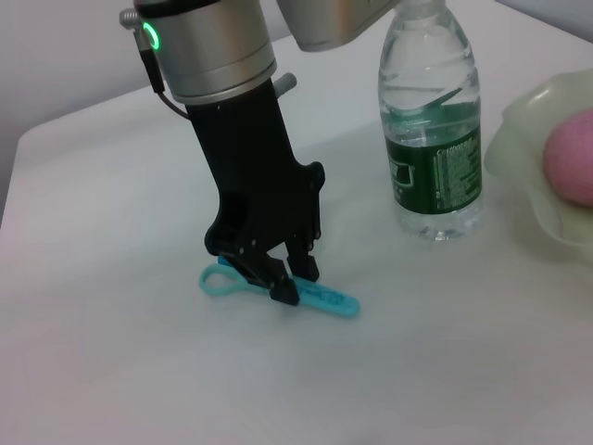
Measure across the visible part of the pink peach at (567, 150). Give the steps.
True size ≈ 5.3 cm
Edge pixels: (567, 119), (567, 201)
Apparent size = 201 − 119 = 82 px
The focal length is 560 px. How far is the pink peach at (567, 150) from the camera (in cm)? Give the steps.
Distance = focal length × true size ÷ apparent size = 560 × 5.3 ÷ 82 = 36.2 cm
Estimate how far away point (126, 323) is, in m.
0.396
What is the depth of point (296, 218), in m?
0.327
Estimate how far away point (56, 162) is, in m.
0.611
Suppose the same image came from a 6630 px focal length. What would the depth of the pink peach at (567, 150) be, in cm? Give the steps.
Distance = focal length × true size ÷ apparent size = 6630 × 5.3 ÷ 82 = 428.5 cm
